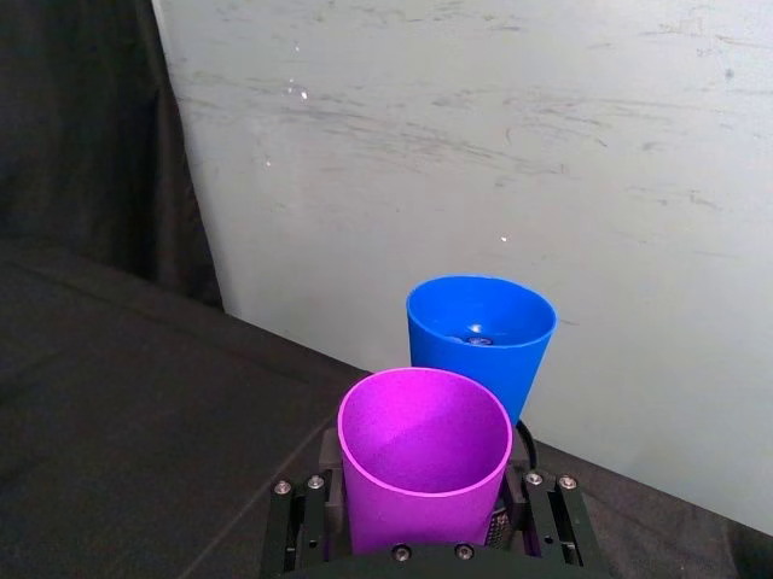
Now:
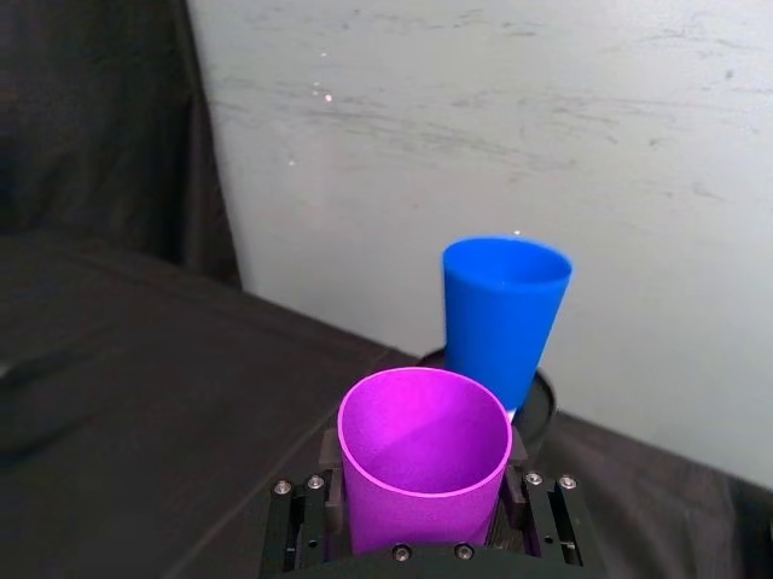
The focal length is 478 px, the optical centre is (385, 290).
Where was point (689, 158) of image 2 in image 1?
[685, 164]
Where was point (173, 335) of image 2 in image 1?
[131, 362]
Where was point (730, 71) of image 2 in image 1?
[730, 70]
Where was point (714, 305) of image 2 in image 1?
[710, 319]
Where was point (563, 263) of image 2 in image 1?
[544, 314]
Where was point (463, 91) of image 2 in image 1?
[444, 89]
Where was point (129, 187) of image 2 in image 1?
[94, 191]
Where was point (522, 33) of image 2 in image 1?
[506, 27]
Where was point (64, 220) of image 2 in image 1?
[23, 228]
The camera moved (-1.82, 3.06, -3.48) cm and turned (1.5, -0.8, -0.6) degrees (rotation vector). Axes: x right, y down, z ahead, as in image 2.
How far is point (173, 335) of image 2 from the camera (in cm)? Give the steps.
Match in image 1: (131, 362)
Lens distortion: small
Corrected for the turn = (131, 362) rotated by (-1.5, 0.8, 0.6) degrees = (138, 372)
Parallax in y = 372 − 335 = 37 px
Pixels from centre = 372 − 290 = 82 px
Depth = (focal length × move down − pixels from centre × move ahead) ÷ parallax = (478 × 3.06 − 82 × (-3.48)) ÷ 37 = (1462.68 − (-285.36)) ÷ 37 = 1748.04 ÷ 37 = 47.2 cm
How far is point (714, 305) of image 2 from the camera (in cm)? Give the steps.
Match in image 1: (710, 319)
Lens distortion: small
Corrected for the turn = (710, 319) rotated by (-1.5, 0.8, 0.6) degrees = (720, 335)
Parallax in y = 335 − 305 = 30 px
Pixels from centre = 335 − 290 = 45 px
Depth = (focal length × move down − pixels from centre × move ahead) ÷ parallax = (478 × 3.06 − 45 × (-3.48)) ÷ 30 = (1462.68 − (-156.6)) ÷ 30 = 1619.28 ÷ 30 = 54.0 cm
